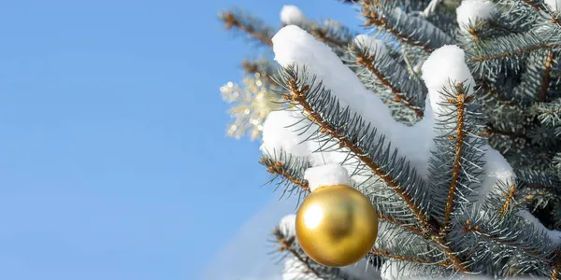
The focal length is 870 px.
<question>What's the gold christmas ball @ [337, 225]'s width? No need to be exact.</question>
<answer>0.06 m wide.</answer>
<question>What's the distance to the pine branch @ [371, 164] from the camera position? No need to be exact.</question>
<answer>Its depth is about 0.66 m.</answer>
